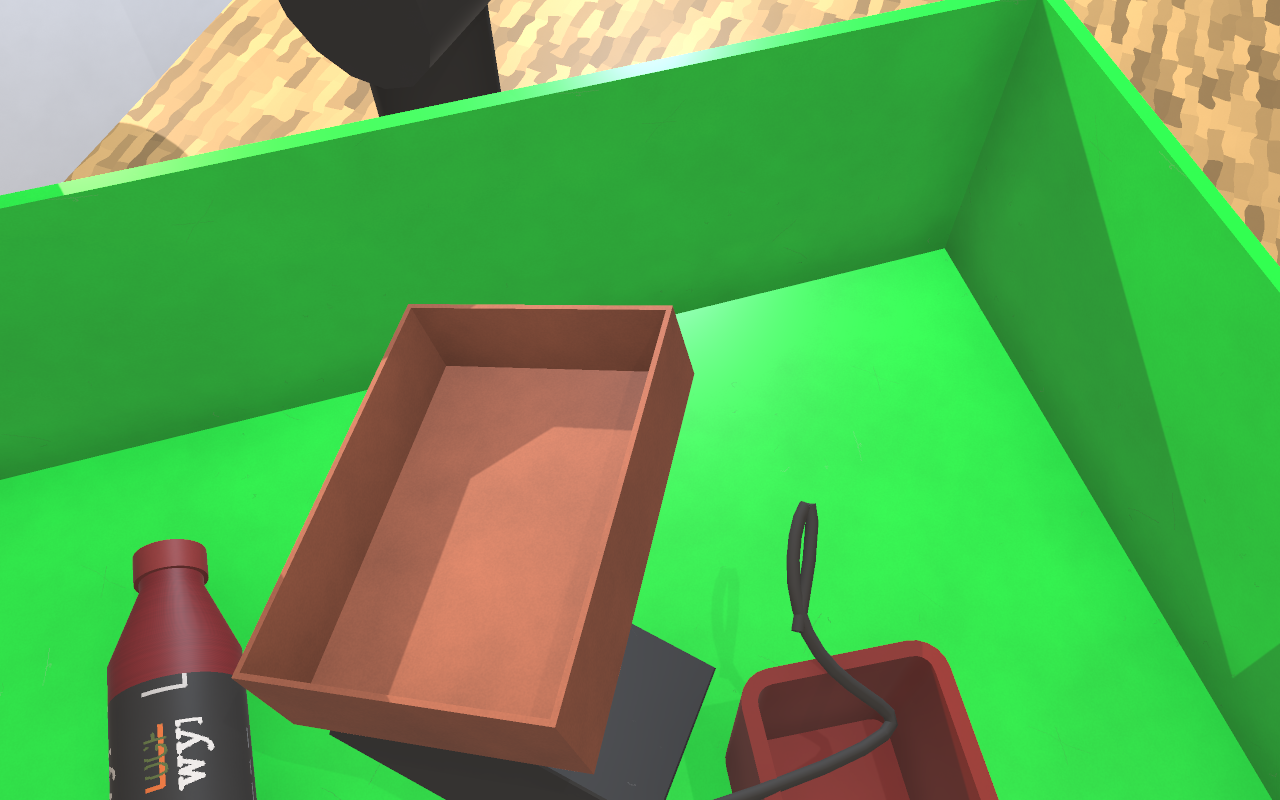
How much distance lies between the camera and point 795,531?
369mm

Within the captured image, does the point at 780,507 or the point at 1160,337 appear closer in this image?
the point at 1160,337

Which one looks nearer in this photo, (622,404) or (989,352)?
(622,404)

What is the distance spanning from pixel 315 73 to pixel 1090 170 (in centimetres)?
47.6

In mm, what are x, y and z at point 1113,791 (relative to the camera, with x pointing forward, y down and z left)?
(426, 162, -196)

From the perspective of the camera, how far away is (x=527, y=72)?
2.182 ft

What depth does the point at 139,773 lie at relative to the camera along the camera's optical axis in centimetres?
38.3

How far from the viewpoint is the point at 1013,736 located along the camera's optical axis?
1.437 feet

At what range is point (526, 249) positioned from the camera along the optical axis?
0.48 meters

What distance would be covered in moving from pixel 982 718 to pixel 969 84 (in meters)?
0.28

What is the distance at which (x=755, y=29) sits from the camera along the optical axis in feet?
2.25

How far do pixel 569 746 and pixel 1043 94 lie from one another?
1.136ft

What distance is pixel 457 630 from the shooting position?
35.3 cm

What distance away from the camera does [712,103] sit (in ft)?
1.44

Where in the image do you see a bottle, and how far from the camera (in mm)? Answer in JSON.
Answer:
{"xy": [177, 688], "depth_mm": 400}

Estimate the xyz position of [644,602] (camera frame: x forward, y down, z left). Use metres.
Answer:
(0.471, 0.093, -0.002)

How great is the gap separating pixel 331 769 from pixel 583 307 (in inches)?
8.82

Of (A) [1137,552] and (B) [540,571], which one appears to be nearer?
(B) [540,571]
